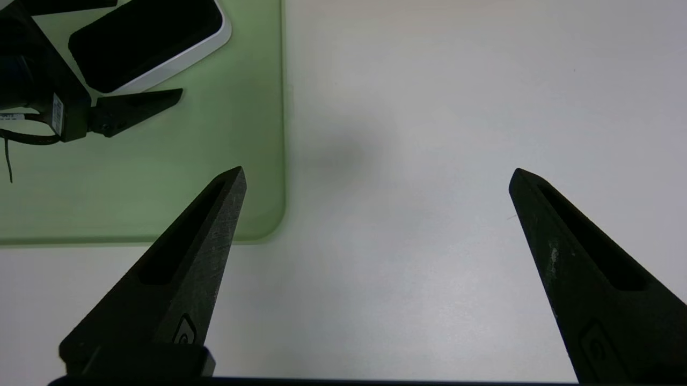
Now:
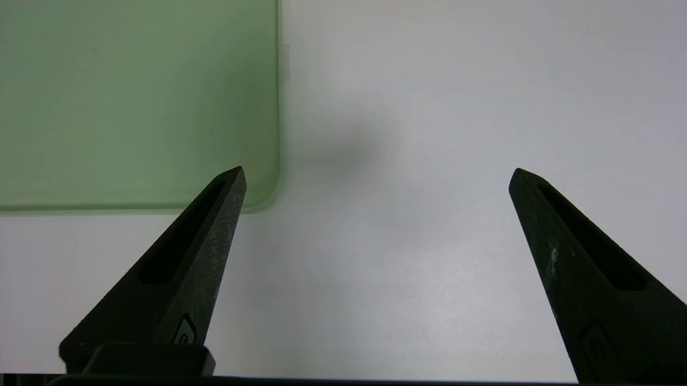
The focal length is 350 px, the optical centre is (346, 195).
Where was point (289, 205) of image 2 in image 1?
[293, 235]
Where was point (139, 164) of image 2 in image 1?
[149, 196]
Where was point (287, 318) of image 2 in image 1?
[292, 345]
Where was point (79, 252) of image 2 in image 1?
[91, 282]
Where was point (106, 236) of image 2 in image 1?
[117, 266]
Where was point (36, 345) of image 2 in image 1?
[48, 372]
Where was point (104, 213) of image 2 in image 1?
[116, 244]
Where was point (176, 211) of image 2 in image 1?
hidden
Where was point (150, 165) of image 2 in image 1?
[160, 198]
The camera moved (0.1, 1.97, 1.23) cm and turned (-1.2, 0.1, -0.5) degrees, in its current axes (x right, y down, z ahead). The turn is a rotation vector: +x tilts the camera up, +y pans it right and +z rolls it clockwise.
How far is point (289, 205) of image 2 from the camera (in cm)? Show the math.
Match in image 1: (293, 235)
Lens distortion: small
Corrected for the turn = (293, 235) rotated by (1.2, -0.1, 0.5) degrees = (292, 227)
Parallax in y = 227 - 205 = 22 px
Pixels from centre = 227 - 195 = 32 px
Depth = (focal length × move down - pixels from centre × move ahead) / parallax = (350 × 1.97 - 32 × 1.23) / 22 = (689.5 - 39.36) / 22 = 650.14 / 22 = 29.6 cm
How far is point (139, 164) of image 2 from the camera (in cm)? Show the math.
Match in image 1: (149, 196)
Lens distortion: small
Corrected for the turn = (149, 196) rotated by (1.2, -0.1, 0.5) degrees = (148, 187)
Parallax in y = 187 - 164 = 23 px
Pixels from centre = 187 - 195 = -8 px
Depth = (focal length × move down - pixels from centre × move ahead) / parallax = (350 × 1.97 - (-8) × 1.23) / 23 = (689.5 - (-9.84)) / 23 = 699.34 / 23 = 30.4 cm
